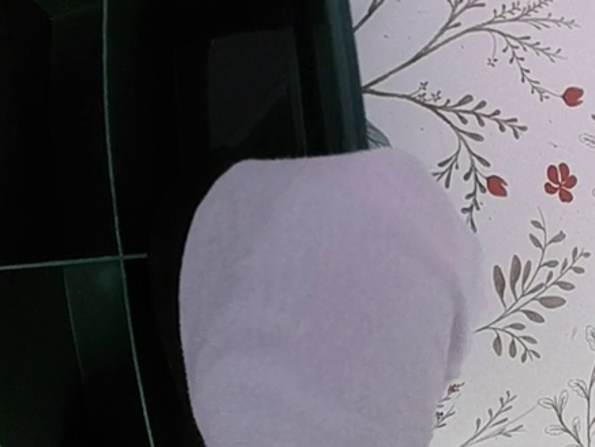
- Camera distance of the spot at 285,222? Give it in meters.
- About 0.070 m
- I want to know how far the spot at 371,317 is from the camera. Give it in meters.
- About 0.065 m
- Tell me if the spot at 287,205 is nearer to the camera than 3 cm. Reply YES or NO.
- NO
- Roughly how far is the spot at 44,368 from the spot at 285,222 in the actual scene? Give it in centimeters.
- About 14.2 cm
